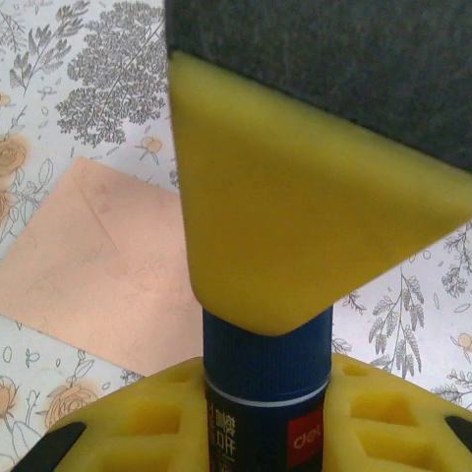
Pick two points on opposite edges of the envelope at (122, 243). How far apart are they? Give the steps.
Real size: about 11.1 cm
Endpoints: (78, 347), (148, 184)
Size in pixels = sqrt((148 - 78)^2 + (347 - 184)^2) = 177 px
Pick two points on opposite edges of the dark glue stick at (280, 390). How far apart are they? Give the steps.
Real size: about 2.3 cm
Endpoints: (206, 390), (325, 390)
Size in pixels = 325 - 206 = 119 px
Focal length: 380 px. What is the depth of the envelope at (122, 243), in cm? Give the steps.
Distance from the camera = focal length * real size / size in pixels = 380 * 11.1 / 177 = 23.8 cm
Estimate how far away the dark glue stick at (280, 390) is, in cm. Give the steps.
Distance from the camera = focal length * real size / size in pixels = 380 * 2.3 / 119 = 7.3 cm
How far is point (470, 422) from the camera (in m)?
0.06
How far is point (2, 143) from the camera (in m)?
0.26
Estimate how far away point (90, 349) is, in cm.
21.3
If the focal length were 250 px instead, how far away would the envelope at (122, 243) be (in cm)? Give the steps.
Distance from the camera = focal length * real size / size in pixels = 250 * 11.1 / 177 = 15.7 cm
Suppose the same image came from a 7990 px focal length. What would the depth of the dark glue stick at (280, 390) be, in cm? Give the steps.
Distance from the camera = focal length * real size / size in pixels = 7990 * 2.3 / 119 = 154.4 cm
